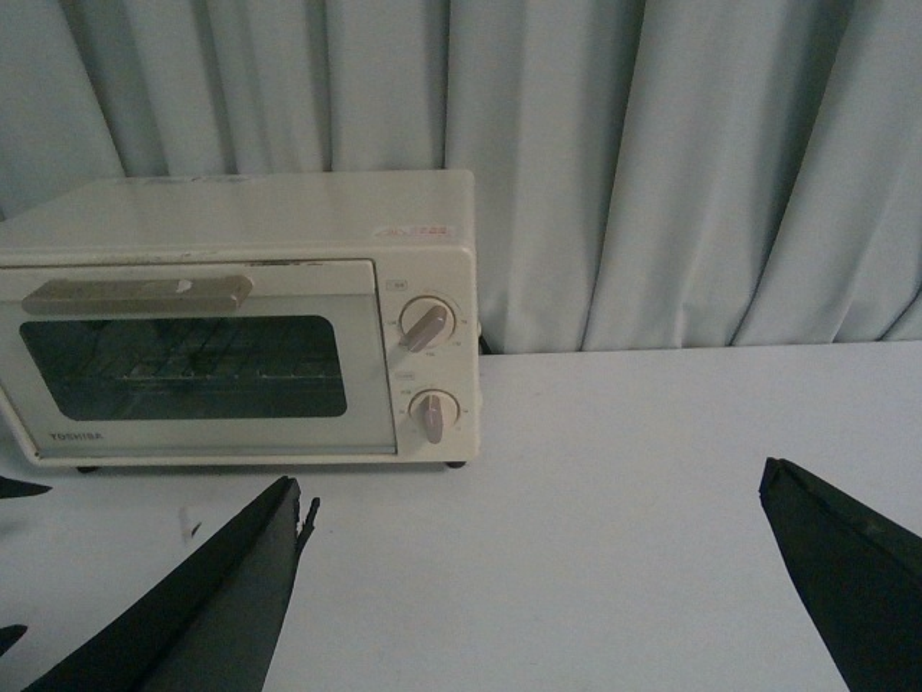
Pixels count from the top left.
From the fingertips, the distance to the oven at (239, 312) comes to three hundred twenty-three millimetres.
